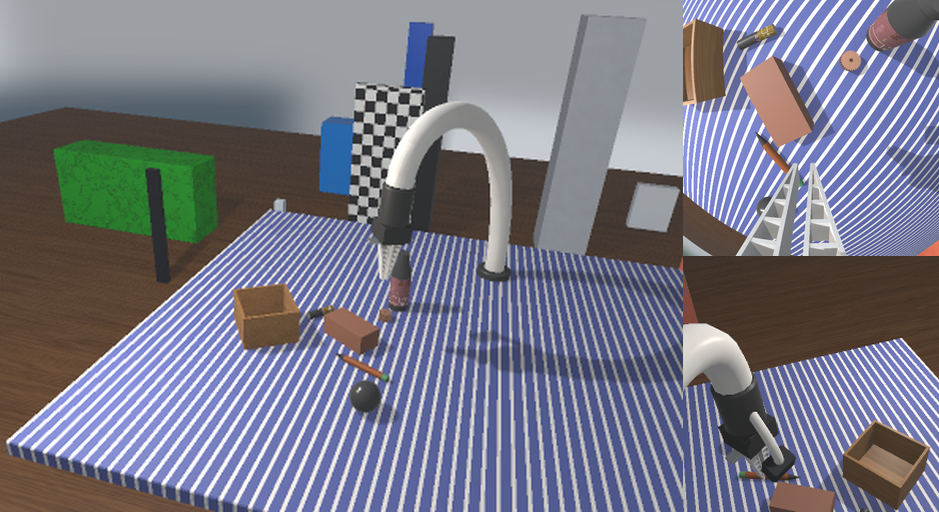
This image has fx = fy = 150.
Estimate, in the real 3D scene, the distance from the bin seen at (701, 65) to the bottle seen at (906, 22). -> 25.9 centimetres
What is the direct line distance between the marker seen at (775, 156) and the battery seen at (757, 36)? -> 19.9 centimetres
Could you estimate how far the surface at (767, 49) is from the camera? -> 21.0 centimetres
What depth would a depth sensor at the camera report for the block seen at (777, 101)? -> 19.2 centimetres
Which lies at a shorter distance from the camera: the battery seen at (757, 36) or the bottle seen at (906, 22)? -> the bottle
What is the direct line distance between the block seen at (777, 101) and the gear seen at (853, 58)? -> 12.0 centimetres
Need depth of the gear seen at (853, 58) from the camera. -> 18.7 centimetres
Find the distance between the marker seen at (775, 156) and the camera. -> 25.3 centimetres
